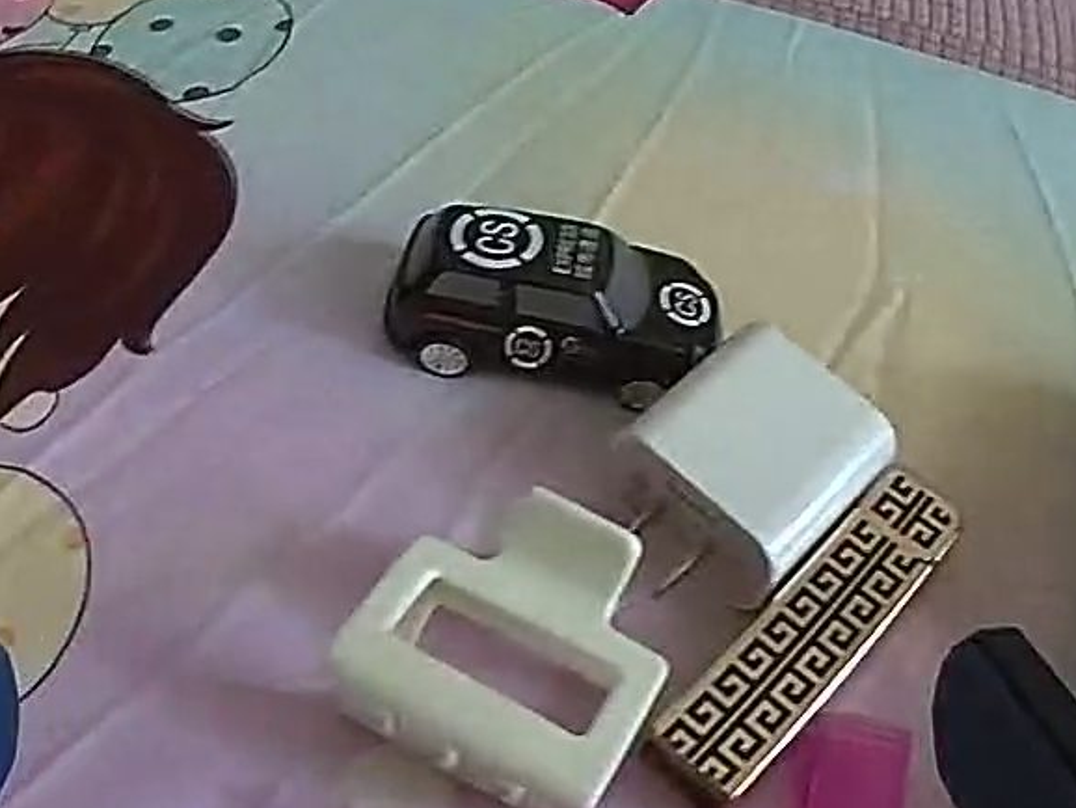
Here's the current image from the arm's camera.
<question>Which way, right or left in the camera's view, would the black toy car move if kicked on the side turned toward the white charger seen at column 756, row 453?
A. right
B. left</question>
<answer>B</answer>
<question>After swapping the positions of the black toy car and the white charger in an editor, which side of the white charger is the black toy car on, right or left?
A. right
B. left</question>
<answer>A</answer>
